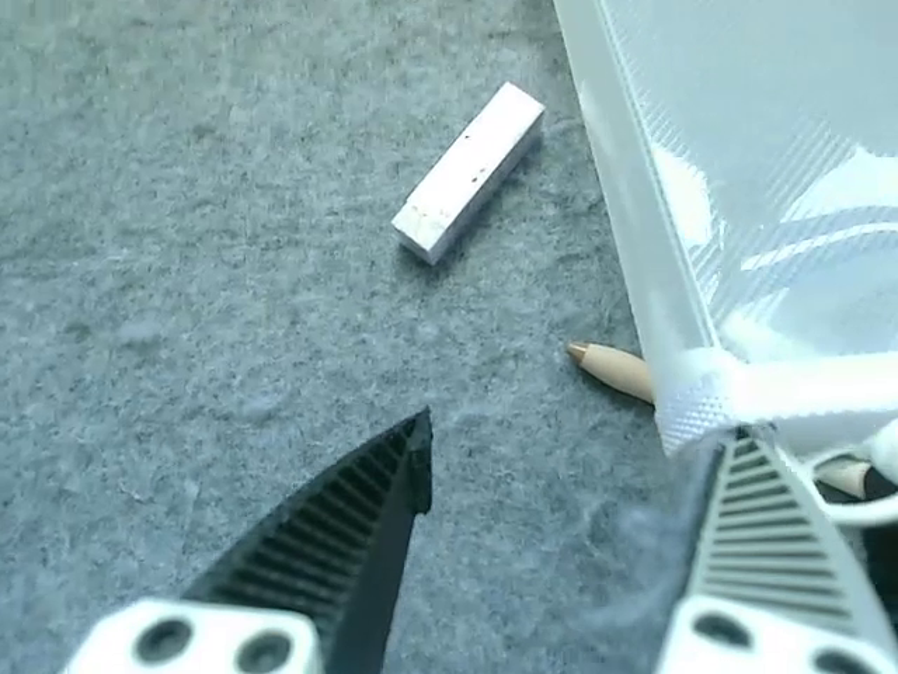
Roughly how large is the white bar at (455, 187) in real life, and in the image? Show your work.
Actual size ~ 6.0 cm
Edges: (408, 246), (530, 97)
Apparent size = sqrt((530 - 408)**2 + (246 - 97)**2) = 193 px
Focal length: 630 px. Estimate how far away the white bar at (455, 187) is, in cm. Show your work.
Distance = focal length * actual size / apparent size = 630 * 6.0 / 193 = 19.6 cm
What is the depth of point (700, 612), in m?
0.07
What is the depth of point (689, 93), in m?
0.21
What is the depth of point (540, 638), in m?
0.18
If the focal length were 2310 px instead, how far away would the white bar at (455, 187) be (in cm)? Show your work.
Distance = focal length * actual size / apparent size = 2310 * 6.0 / 193 = 71.8 cm
